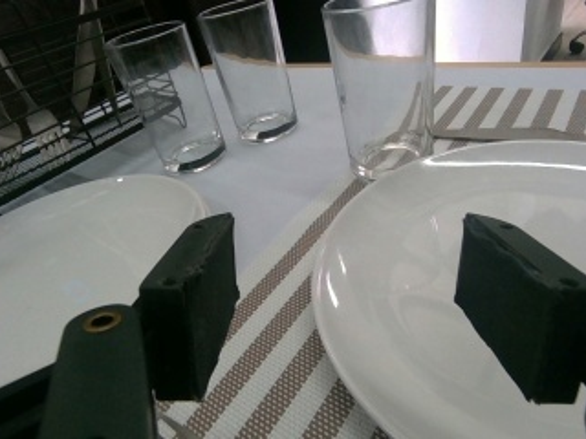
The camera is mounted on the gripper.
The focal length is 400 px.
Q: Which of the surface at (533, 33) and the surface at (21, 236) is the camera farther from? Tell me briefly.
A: The surface at (533, 33), I'd say.
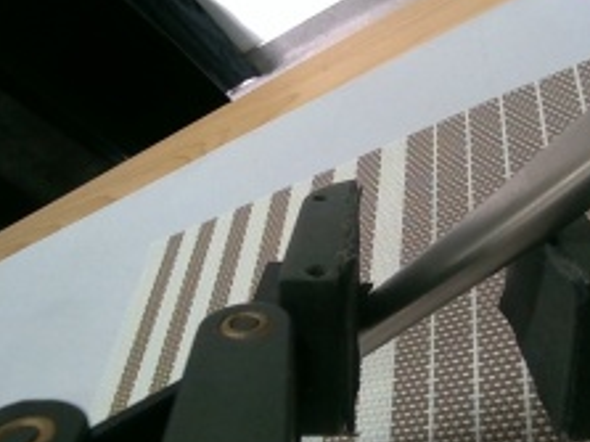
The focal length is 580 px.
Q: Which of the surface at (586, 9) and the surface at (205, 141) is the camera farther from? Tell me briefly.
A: The surface at (205, 141), I'd say.
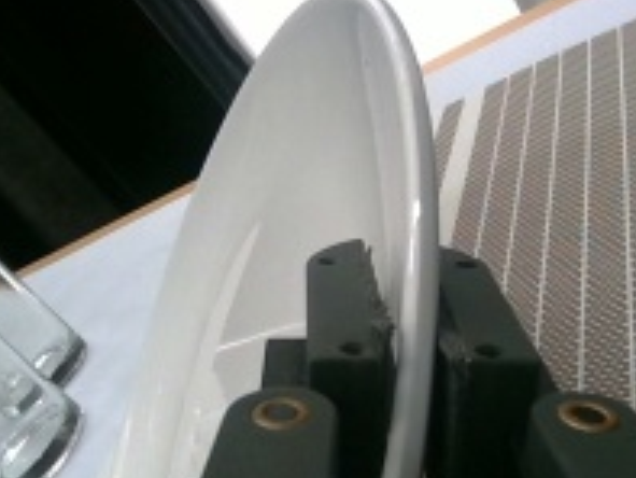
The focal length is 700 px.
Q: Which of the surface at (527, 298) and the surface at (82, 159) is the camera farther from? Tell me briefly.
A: The surface at (82, 159), I'd say.
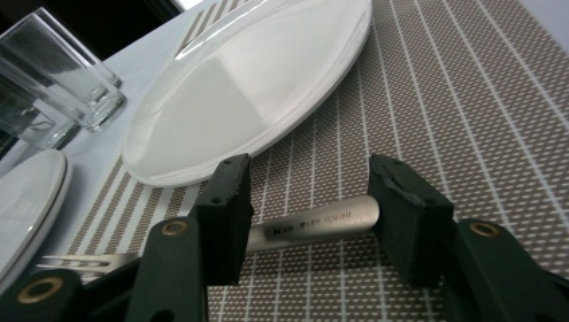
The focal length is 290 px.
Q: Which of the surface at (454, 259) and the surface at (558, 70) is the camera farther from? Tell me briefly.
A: The surface at (558, 70), I'd say.
